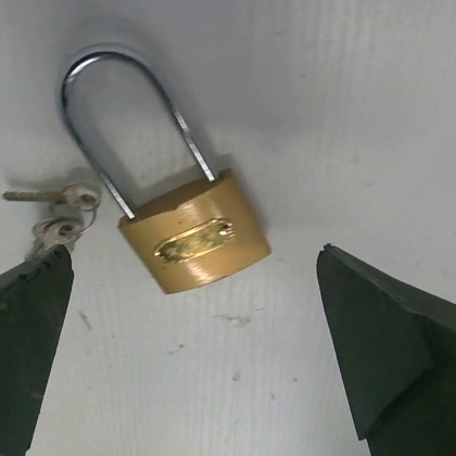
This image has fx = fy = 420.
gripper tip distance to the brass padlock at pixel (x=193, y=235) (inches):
1.4
